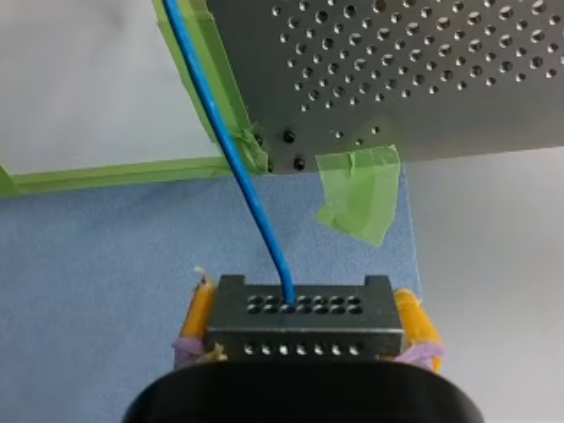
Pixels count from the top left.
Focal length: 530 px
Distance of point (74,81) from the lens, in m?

about 0.462 m

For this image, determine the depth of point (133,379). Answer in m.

about 0.712 m

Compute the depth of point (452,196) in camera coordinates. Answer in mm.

about 647 mm

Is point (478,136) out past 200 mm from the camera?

yes

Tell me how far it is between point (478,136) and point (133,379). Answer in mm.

about 540 mm

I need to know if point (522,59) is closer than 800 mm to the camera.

yes

